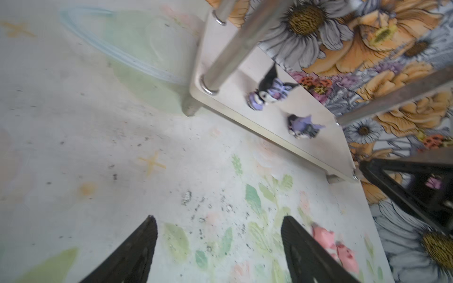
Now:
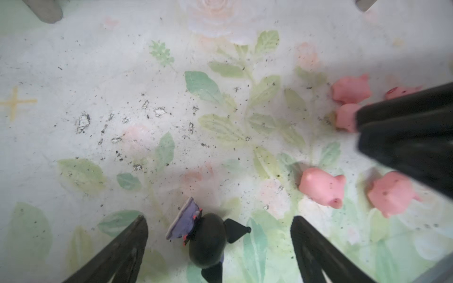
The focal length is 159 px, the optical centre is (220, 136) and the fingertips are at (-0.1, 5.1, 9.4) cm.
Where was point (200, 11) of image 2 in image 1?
[259, 146]
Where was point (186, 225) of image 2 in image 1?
out of view
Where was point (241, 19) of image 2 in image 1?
[277, 161]
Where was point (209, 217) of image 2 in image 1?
out of view
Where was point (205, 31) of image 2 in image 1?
[260, 160]
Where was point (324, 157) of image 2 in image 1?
out of view
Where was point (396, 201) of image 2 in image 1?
out of view
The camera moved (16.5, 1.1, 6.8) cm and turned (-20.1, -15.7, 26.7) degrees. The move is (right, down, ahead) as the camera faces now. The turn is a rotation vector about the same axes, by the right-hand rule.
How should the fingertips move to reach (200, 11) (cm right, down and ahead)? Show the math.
Match in image 1: (259, 146)
Lens distortion: small
Corrected for the turn = (259, 146) rotated by (20.1, 15.7, -26.7) degrees = (299, 54)
Parallax in x = 299 − 200 = 99 px
Pixels from centre = 299 − 220 = 79 px
Depth = (focal length × move right − pixels from centre × move ahead) ÷ parallax = (159 × 16.5 − 79 × 6.8) ÷ 99 = (2623.5 − 537.2) ÷ 99 = 2086.3 ÷ 99 = 21.1 cm
Right of the camera ≈ -2.6 cm
Down from the camera ≈ -15.5 cm
Offset = (right, down, depth) − fingertips = (-2.6, -15.5, 21.1) − (-0.1, 5.1, 9.4) = (-2.5, -20.6, 11.7) cm
Would closing now pinch that exact spot? no
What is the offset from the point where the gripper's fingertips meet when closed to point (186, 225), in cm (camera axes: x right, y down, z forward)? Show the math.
Match in image 1: out of view, so can't triangulate
Estimated depth ≈ 12.4 cm
Right of the camera ≈ -2.7 cm
Down from the camera ≈ 6.5 cm
Offset = (right, down, depth) − fingertips = (-2.7, 6.5, 12.4) − (-0.1, 5.1, 9.4) = (-2.6, 1.4, 3.0) cm
Would closing now pinch that exact spot? no
